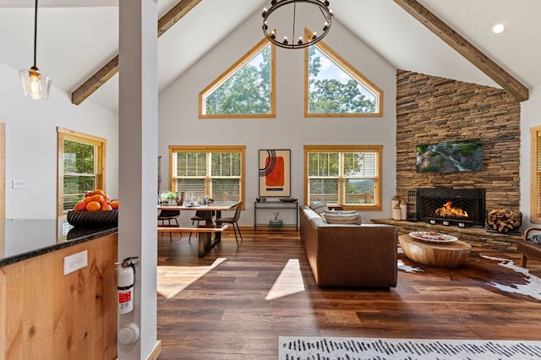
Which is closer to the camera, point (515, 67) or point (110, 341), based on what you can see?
point (110, 341)

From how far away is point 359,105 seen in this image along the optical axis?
20.9 ft

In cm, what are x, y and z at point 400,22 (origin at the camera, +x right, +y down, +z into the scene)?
(256, -311, 489)

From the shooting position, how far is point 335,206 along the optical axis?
6059mm

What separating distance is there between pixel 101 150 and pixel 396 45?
6.89m

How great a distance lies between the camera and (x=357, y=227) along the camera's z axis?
9.17 feet

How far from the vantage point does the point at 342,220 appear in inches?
117

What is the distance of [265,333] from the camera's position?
2000 mm

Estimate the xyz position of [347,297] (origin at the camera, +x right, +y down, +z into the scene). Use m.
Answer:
(0.81, 1.23, 2.59)

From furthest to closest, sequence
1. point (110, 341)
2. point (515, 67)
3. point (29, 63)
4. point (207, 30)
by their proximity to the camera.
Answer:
point (207, 30), point (515, 67), point (29, 63), point (110, 341)

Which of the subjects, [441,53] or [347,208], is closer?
[441,53]

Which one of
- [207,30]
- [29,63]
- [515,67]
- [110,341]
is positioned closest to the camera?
[110,341]

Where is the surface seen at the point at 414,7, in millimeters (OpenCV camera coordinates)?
(2525, -3028, 4352)

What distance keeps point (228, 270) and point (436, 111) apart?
5.64 m

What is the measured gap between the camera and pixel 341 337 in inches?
76.2

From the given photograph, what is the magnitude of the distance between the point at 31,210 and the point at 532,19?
7925 millimetres

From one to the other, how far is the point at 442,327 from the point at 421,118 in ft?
16.8

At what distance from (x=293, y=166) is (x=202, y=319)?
182 inches

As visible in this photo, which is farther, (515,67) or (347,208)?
(347,208)

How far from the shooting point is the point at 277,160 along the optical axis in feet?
20.8

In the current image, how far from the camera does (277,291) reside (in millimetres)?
2701

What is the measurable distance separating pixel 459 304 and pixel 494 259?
219cm

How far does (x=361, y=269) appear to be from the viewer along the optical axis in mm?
2768
